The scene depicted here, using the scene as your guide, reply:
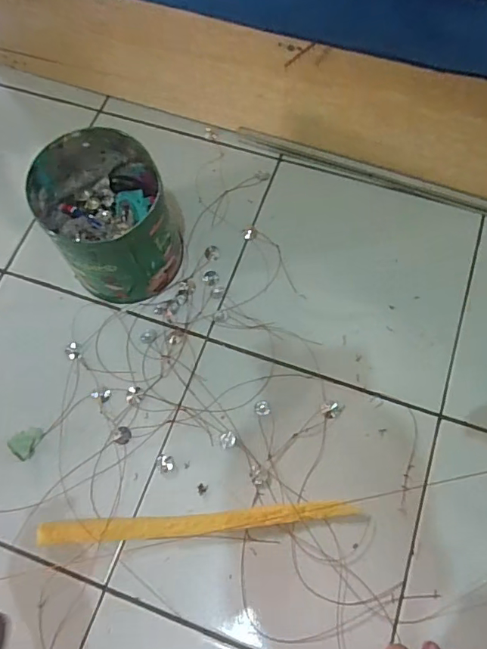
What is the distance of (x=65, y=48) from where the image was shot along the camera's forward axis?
69.6cm

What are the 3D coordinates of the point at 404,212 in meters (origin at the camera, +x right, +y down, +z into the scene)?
(0.225, -0.156, 0.667)

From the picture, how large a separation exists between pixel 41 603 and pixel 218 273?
0.427 m

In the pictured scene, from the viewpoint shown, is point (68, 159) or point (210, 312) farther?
point (210, 312)

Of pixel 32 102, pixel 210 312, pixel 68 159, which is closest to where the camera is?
pixel 68 159

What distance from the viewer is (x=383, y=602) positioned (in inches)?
19.50

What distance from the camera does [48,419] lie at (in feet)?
1.875

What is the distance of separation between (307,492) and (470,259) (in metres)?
0.372

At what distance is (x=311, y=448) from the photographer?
21.84 inches

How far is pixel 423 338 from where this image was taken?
59.8cm

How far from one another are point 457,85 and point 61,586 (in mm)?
699

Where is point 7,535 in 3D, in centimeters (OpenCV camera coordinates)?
(-26.0, 23.3, 52.6)

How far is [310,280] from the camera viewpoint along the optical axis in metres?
0.633

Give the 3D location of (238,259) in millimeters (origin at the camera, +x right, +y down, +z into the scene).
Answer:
(-7, -88, 647)

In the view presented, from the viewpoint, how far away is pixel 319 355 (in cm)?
59.4

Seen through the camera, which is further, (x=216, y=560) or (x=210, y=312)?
(x=210, y=312)

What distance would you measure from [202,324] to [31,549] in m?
0.317

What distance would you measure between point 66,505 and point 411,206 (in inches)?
22.97

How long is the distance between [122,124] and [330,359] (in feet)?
1.535

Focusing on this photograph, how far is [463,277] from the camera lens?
0.625 metres

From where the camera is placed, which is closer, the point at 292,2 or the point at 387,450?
the point at 292,2

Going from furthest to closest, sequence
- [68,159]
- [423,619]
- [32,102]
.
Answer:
1. [32,102]
2. [68,159]
3. [423,619]

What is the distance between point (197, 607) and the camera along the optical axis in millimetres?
501
